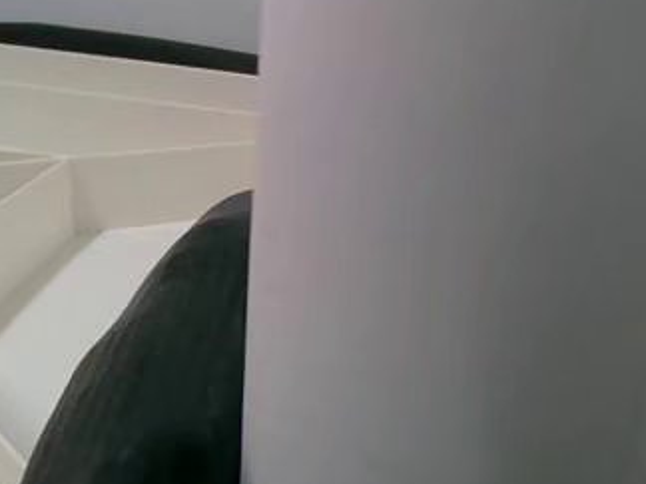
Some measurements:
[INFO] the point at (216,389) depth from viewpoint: 6 centimeters.
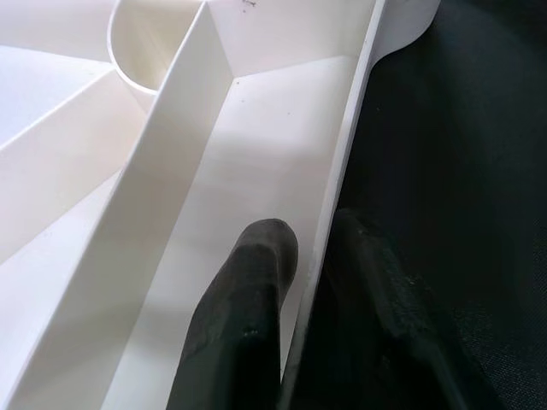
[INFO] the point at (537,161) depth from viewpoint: 13 centimeters.
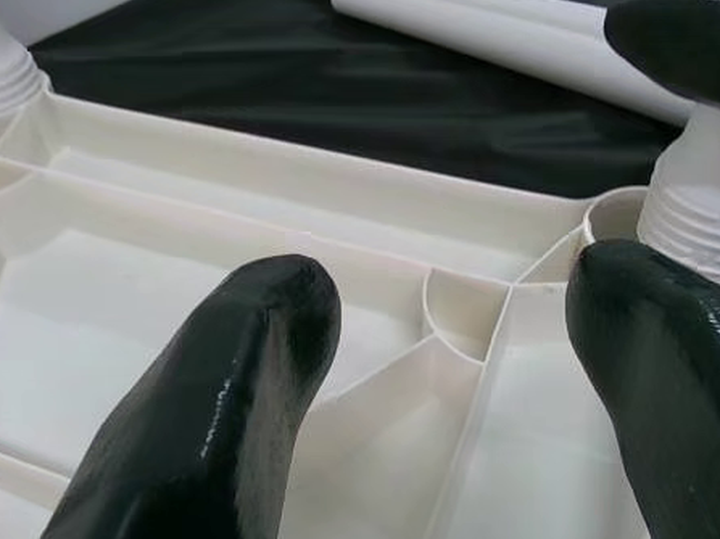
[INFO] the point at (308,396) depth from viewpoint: 9 centimeters.
